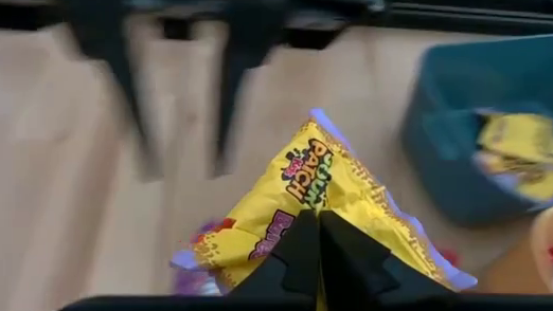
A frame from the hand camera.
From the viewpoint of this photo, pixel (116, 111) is 308 mm away.
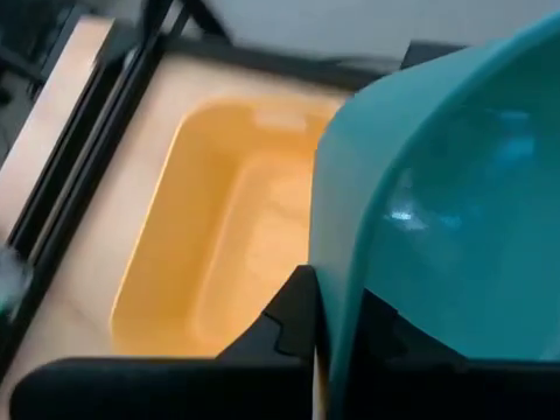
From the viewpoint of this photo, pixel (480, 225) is 150 mm away.
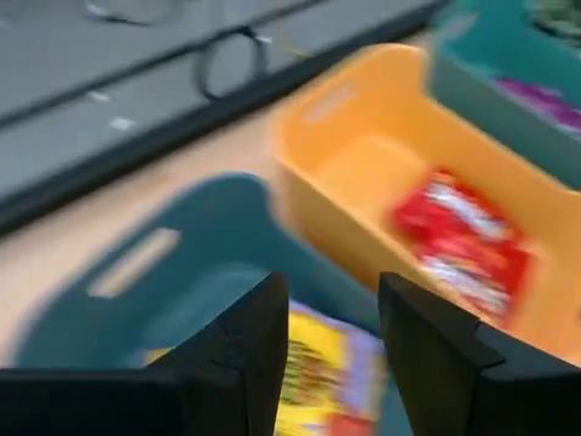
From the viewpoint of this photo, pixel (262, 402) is 69 mm away.
